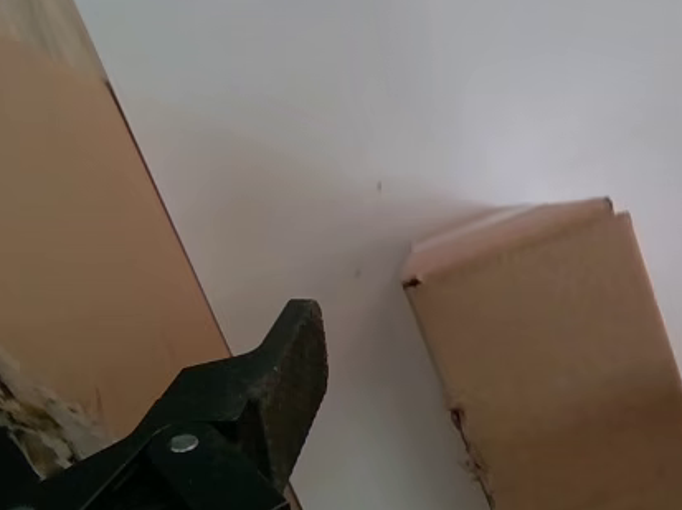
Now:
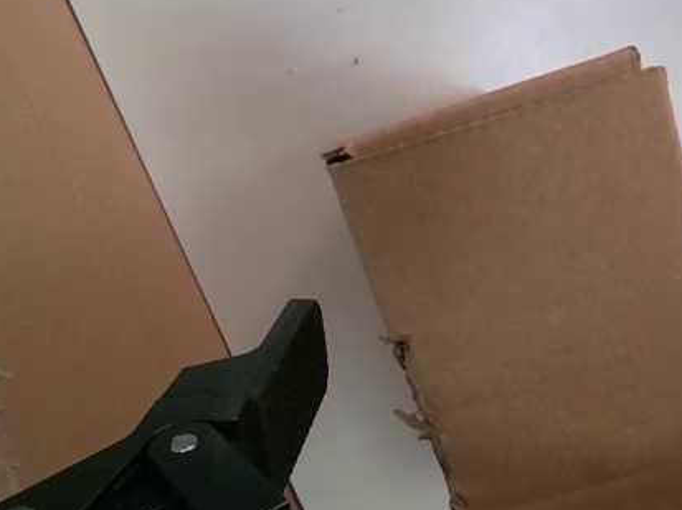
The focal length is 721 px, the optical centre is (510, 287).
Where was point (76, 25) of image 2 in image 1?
[146, 167]
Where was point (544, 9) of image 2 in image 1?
[539, 136]
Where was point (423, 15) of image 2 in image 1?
[438, 146]
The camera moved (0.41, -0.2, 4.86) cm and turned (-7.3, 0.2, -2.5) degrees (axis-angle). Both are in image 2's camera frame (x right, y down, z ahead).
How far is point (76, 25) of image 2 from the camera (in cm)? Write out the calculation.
Same point in image 1: (146, 167)
Lens distortion: small
Corrected for the turn = (146, 167) rotated by (7.3, -0.2, 2.5) degrees = (139, 53)
Disparity in x = 139 - 76 = 63 px
Pixels from centre = 139 - 510 = -371 px
Depth = (focal length * move right - pixels from centre * move ahead) / disparity = (721 * 0.41 - (-371) * 4.86) / 63 = (295.61 - (-1803.06)) / 63 = 2098.67 / 63 = 33.3 cm
